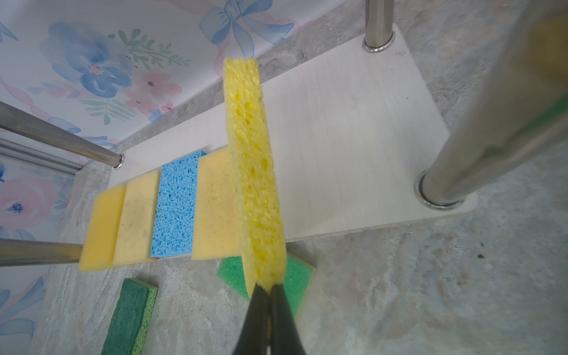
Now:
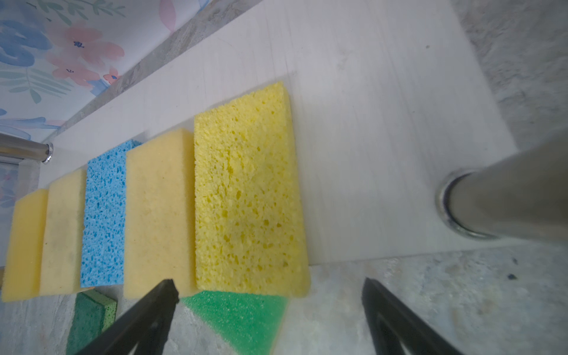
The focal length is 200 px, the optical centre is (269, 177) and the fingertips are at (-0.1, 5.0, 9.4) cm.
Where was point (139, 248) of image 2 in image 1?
[206, 223]
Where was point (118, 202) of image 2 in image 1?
[187, 193]
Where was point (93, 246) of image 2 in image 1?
[164, 225]
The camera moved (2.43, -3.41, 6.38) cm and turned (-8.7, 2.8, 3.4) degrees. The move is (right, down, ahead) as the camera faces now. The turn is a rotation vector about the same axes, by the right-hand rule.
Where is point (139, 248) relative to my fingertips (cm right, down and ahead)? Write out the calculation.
Same point in image 1: (206, 223)
Lens distortion: small
With the camera's turn undone = (206, 223) rotated by (8.7, -2.8, -3.4) degrees = (199, 196)
Disparity in x = 199 - 139 = 60 px
Pixels from centre = 199 - 269 = -70 px
Depth = (focal length × move right - pixels from centre × move ahead) / disparity = (200 × 2.43 - (-70) × 6.38) / 60 = (486 - (-446.6)) / 60 = 932.6 / 60 = 15.5 cm
Right of the camera ≈ -10.0 cm
Down from the camera ≈ 5.2 cm
From the fingertips = (right, down, depth) - fingertips = (-10.0, 5.2, 15.5) - (-0.1, 5.0, 9.4) = (-9.9, 0.2, 6.1) cm
Is that point where the fingertips would close? no
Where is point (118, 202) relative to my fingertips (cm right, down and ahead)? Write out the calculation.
Same point in image 1: (187, 193)
Lens distortion: small
With the camera's turn undone = (187, 193) rotated by (8.7, -2.8, -3.4) degrees = (176, 168)
Disparity in x = 176 - 118 = 58 px
Pixels from centre = 176 - 269 = -93 px
Depth = (focal length × move right - pixels from centre × move ahead) / disparity = (200 × 2.43 - (-93) × 6.38) / 58 = (486 - (-593.34)) / 58 = 1079.34 / 58 = 18.6 cm
Right of the camera = (x - centre x) × depth / focal length = (118 - 269) × 18.6 / 200 = -14.0 cm
Down from the camera = (y - centre y) × depth / focal length = (202 - 177) × 18.6 / 200 = 2.3 cm
From the fingertips = (right, down, depth) - fingertips = (-14.0, 2.3, 18.6) - (-0.1, 5.0, 9.4) = (-13.9, -2.7, 9.2) cm
Is that point where the fingertips would close? no
